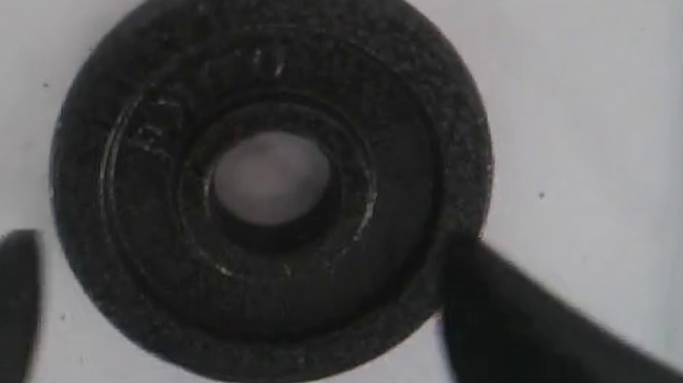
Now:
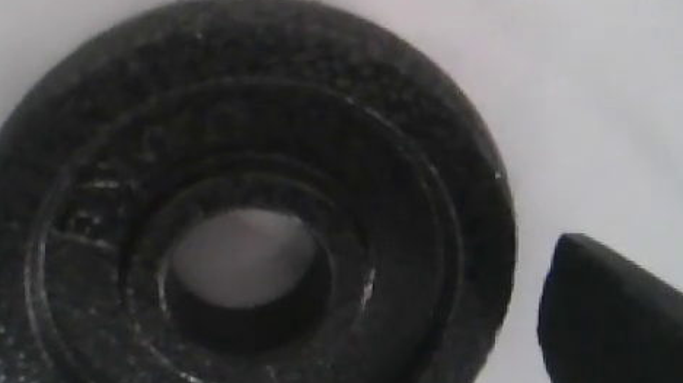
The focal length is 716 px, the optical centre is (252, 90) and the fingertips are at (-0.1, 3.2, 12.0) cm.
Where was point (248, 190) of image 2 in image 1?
[281, 117]
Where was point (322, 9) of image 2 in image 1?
out of view
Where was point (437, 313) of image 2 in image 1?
[423, 234]
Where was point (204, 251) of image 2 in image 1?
[239, 172]
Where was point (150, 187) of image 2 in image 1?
[204, 109]
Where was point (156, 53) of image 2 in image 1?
out of view
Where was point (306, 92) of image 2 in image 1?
[333, 40]
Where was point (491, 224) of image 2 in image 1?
[472, 160]
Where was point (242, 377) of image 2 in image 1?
[263, 272]
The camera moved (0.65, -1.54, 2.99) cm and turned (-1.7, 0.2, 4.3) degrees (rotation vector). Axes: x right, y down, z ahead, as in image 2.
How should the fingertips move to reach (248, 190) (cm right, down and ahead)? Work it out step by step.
In image 1: (281, 117)
Lens distortion: small
Without the rotation = (281, 117) rotated by (1.7, -0.2, -4.3) degrees = (280, 94)
Parallax in y = 94 − 190 = -96 px
Pixels from centre = 94 − 90 = 4 px
Depth = (focal length × move down − pixels from centre × move ahead) ÷ parallax = (716 × (-1.54) − 4 × 2.99) ÷ (-96) = (-1102.64 − 11.96) ÷ (-96) = -1114.6 ÷ (-96) = 11.6 cm
Right of the camera = (x − centre x) × depth ÷ focal length = (248 − 252) × 11.6 ÷ 716 = -0.1 cm
Down from the camera = (y − centre y) × depth ÷ focal length = (190 − 90) × 11.6 ÷ 716 = 1.6 cm
Offset = (right, down, depth) − fingertips = (-0.1, 1.6, 11.6) − (-0.1, 3.2, 12.0) = (0.0, -1.6, -0.4) cm
Between the fingers? maybe
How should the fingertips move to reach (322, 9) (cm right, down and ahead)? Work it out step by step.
In image 1: out of view, so can't triangulate
Depth ≈ 11.5 cm
Right of the camera = (x − centre x) × depth ÷ focal length = (322 − 252) × 11.5 ÷ 716 = 1.1 cm
Down from the camera = (y − centre y) × depth ÷ focal length = (9 − 90) × 11.5 ÷ 716 = -1.3 cm
Offset = (right, down, depth) − fingertips = (1.1, -1.3, 11.5) − (-0.1, 3.2, 12.0) = (1.2, -4.5, -0.5) cm
Between the fingers? no
